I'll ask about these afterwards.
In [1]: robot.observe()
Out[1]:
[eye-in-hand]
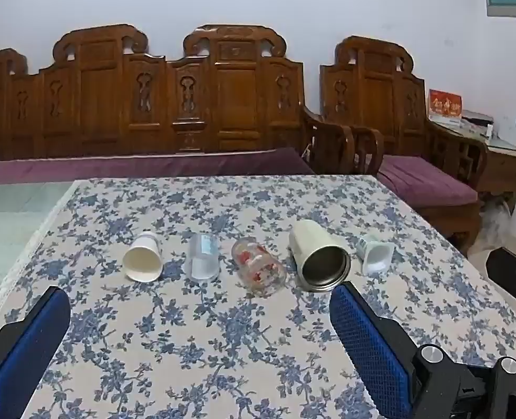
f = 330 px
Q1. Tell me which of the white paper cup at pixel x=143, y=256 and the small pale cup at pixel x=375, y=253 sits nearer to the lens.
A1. white paper cup

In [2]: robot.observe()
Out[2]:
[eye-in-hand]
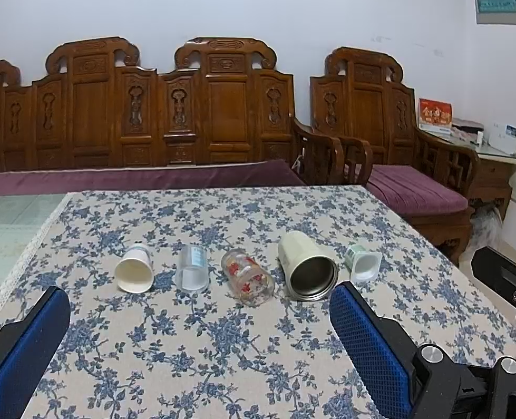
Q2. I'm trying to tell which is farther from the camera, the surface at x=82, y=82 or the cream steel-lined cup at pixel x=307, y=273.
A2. surface at x=82, y=82

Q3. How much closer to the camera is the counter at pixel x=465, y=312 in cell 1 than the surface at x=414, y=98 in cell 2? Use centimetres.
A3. 128

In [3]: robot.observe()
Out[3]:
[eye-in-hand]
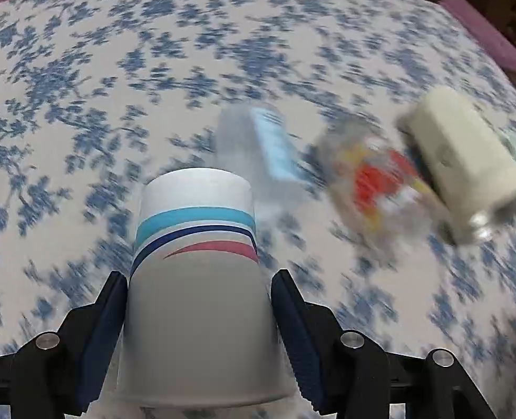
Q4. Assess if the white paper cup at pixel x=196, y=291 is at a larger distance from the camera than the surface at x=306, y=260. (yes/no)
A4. no

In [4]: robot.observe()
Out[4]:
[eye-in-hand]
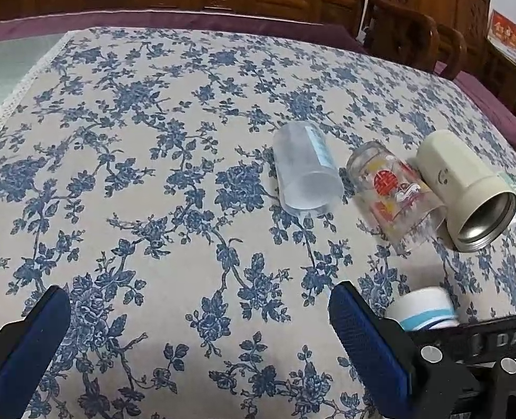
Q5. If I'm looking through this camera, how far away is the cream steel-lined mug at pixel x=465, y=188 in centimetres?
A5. 29

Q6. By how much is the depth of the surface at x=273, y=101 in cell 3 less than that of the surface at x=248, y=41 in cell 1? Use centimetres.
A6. 119

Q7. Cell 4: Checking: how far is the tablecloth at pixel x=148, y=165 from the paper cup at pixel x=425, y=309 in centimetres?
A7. 28

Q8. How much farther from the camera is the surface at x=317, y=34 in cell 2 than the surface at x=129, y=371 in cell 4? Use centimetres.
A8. 140

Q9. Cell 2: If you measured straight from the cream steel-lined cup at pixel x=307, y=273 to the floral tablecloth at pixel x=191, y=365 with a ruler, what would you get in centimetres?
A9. 27

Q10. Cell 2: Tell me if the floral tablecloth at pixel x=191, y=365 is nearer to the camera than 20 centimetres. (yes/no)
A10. no

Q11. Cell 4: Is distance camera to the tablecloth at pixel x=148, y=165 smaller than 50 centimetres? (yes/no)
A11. yes

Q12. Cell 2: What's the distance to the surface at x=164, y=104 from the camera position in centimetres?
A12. 152

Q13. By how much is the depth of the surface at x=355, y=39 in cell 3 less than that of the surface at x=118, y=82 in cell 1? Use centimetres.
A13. 103

